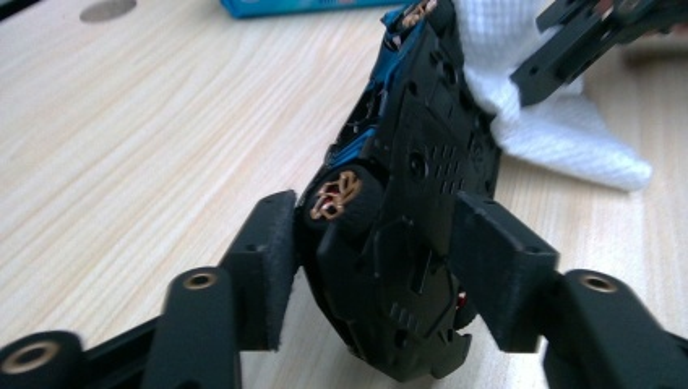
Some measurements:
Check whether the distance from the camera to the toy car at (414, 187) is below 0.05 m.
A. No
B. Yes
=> A.
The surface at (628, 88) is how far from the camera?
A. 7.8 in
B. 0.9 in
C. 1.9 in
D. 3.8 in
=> A.
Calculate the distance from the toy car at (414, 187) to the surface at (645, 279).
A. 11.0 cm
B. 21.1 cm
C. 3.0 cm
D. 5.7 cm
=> A.
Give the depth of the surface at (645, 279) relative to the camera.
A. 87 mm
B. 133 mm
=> B.
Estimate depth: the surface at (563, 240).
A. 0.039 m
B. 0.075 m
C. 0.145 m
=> C.
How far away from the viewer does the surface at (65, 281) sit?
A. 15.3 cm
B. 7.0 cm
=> A.
